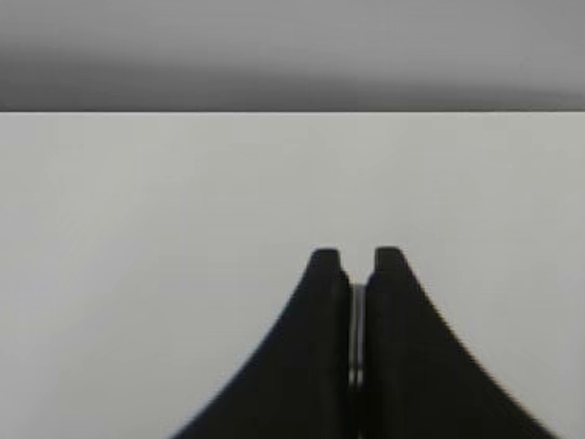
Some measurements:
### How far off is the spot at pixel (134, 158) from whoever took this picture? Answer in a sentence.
From where the picture was taken, the spot at pixel (134, 158) is about 37.6 cm away.

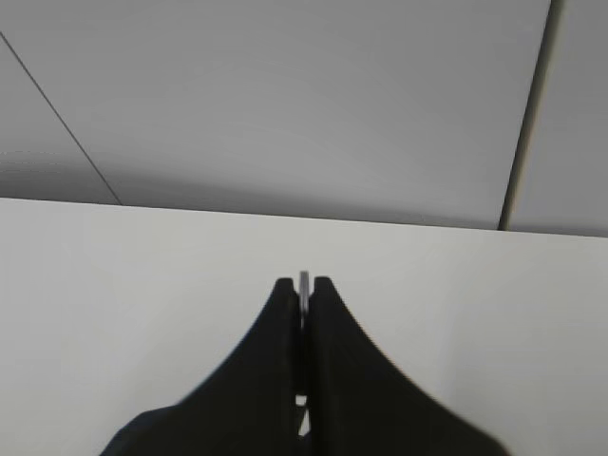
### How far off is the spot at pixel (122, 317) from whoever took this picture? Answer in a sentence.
From where the picture was taken, the spot at pixel (122, 317) is about 38.6 cm away.

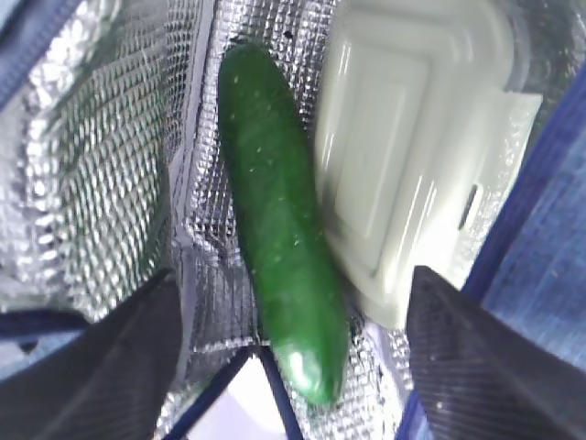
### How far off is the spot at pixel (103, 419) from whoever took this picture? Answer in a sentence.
From where the picture was taken, the spot at pixel (103, 419) is about 7.4 cm away.

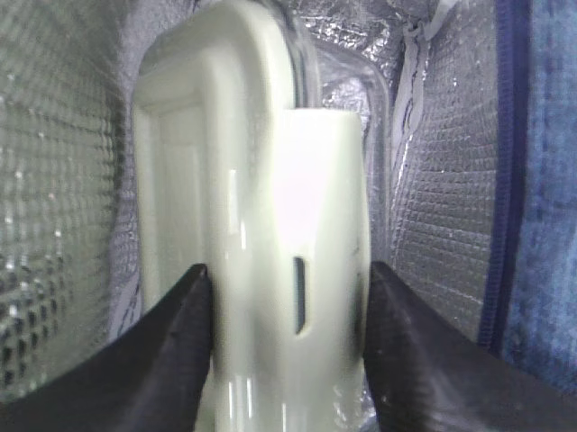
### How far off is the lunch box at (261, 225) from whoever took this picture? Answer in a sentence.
From where the picture was taken, the lunch box at (261, 225) is about 9.1 cm away.

